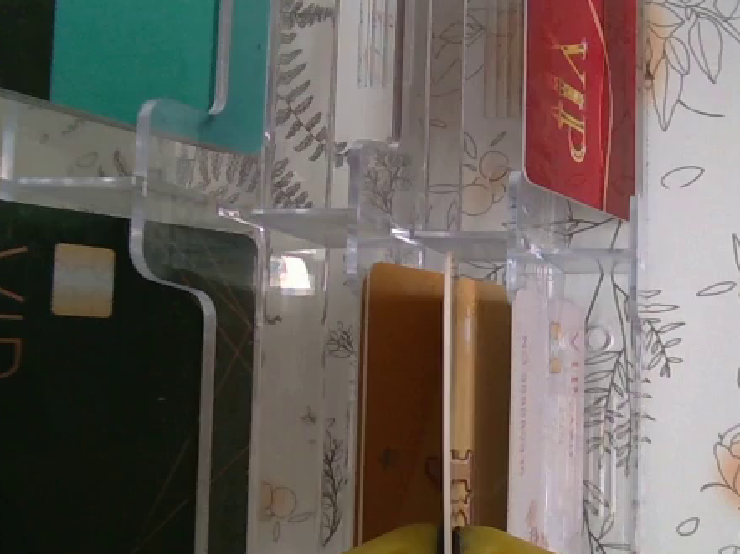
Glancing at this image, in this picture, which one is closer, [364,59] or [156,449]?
[156,449]

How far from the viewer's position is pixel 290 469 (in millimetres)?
187

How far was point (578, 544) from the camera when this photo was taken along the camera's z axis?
0.16 m

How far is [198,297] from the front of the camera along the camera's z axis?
11.4cm

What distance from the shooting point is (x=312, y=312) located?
191 mm

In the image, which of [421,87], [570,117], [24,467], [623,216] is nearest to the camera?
[24,467]

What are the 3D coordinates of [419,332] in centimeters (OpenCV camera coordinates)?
(0.9, 1.0, 11.2)

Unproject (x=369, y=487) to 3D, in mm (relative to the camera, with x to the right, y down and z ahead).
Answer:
(0, 35, 107)

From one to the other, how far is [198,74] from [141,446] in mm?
63

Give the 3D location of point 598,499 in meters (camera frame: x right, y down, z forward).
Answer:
(0.059, 0.058, 0.161)

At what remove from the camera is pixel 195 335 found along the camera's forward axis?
114mm

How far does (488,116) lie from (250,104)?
0.08 meters

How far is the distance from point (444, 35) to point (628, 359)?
0.341ft

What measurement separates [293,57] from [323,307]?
7.5cm

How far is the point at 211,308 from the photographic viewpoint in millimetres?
115

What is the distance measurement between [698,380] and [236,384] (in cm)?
11.5

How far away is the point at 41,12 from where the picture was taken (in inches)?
4.01

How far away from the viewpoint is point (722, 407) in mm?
155

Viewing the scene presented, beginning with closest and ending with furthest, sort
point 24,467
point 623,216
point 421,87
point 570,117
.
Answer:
1. point 24,467
2. point 570,117
3. point 623,216
4. point 421,87

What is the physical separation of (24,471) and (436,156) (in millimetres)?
127

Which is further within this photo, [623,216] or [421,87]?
[421,87]

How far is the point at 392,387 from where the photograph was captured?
10.9cm

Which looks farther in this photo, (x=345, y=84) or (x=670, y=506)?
(x=345, y=84)
